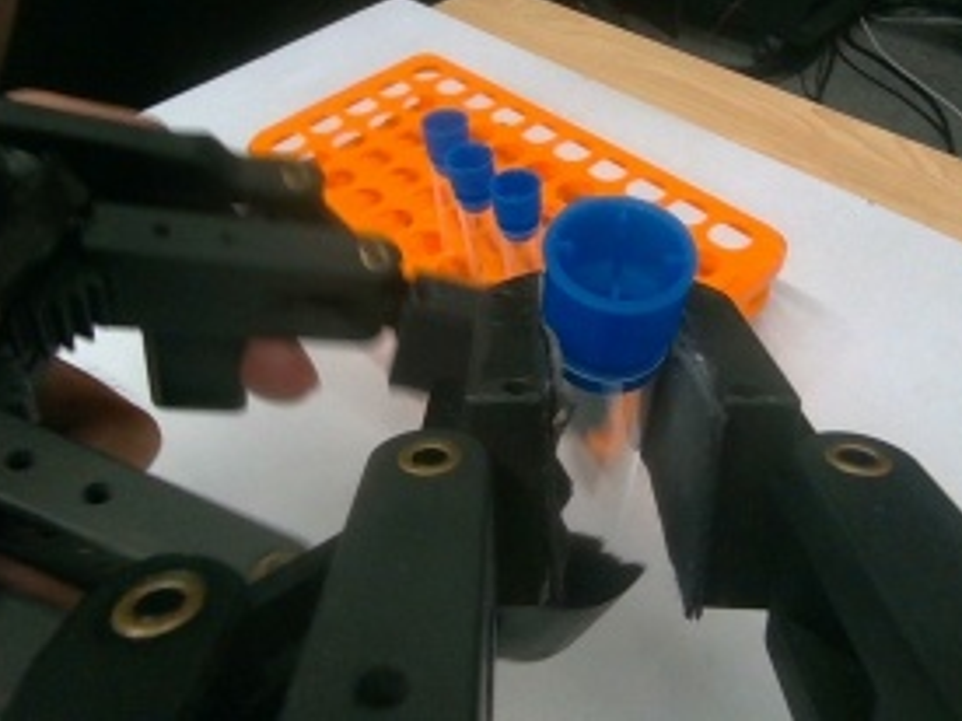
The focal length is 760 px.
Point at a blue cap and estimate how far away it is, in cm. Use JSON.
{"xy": [620, 246], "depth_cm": 7.4}
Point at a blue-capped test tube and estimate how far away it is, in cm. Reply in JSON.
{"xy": [515, 183], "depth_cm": 23.6}
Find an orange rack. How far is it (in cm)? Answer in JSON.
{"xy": [358, 131], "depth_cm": 38.5}
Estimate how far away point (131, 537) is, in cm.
7.8
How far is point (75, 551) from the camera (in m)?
0.082
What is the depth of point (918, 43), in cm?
172.0
